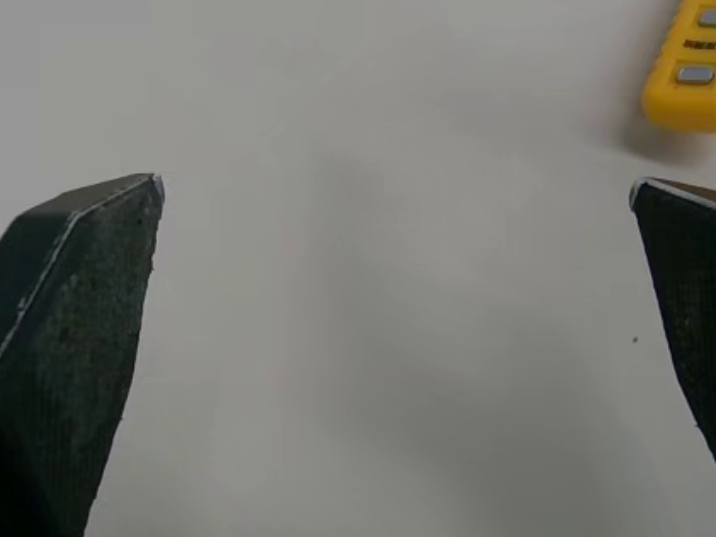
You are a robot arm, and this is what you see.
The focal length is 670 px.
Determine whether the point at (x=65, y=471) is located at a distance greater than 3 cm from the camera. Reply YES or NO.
YES.
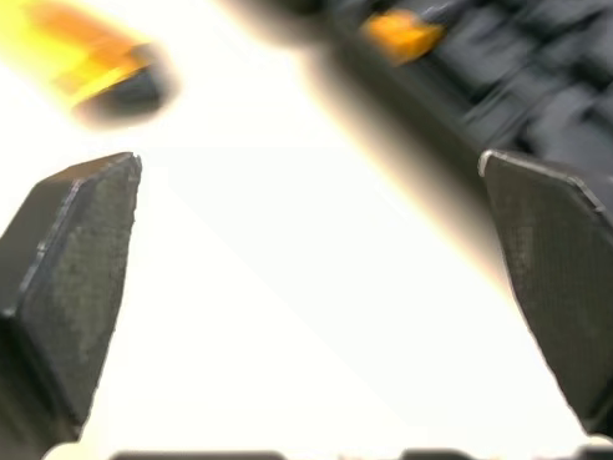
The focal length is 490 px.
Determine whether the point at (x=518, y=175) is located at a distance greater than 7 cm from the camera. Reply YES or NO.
YES.
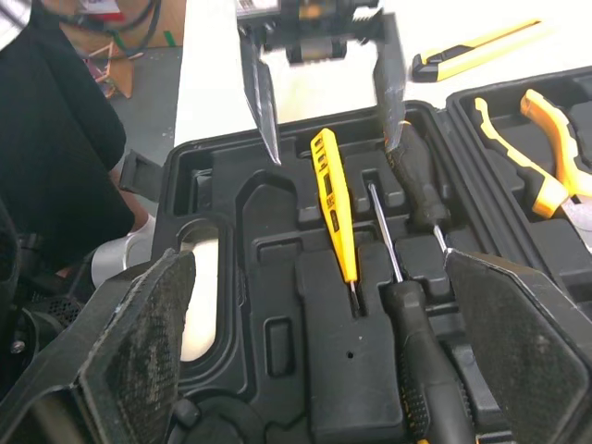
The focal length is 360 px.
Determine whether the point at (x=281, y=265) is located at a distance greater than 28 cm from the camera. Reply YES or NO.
NO.
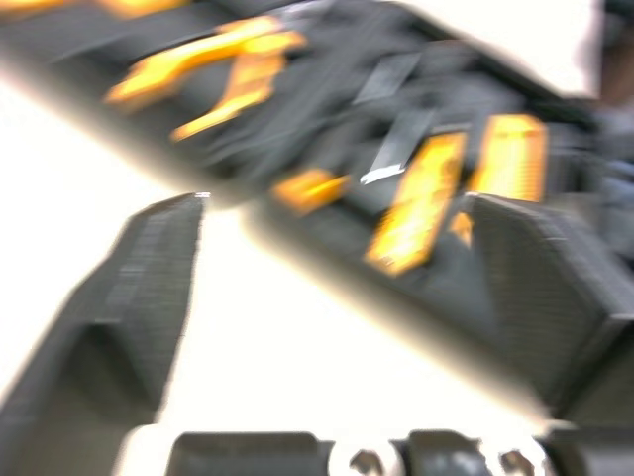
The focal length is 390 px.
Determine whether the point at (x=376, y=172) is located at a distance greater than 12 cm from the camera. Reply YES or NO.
YES.
